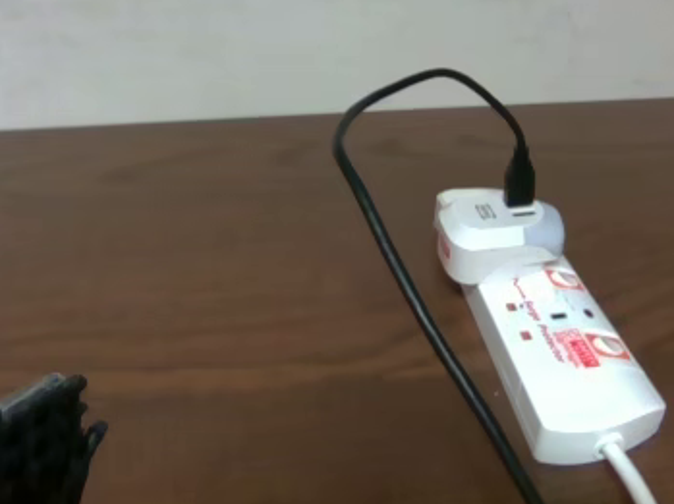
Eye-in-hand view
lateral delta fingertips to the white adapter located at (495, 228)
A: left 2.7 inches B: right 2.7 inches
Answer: B
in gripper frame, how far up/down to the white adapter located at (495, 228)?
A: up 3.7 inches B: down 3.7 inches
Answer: B
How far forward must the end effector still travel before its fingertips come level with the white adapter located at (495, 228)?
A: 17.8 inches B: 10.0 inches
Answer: B
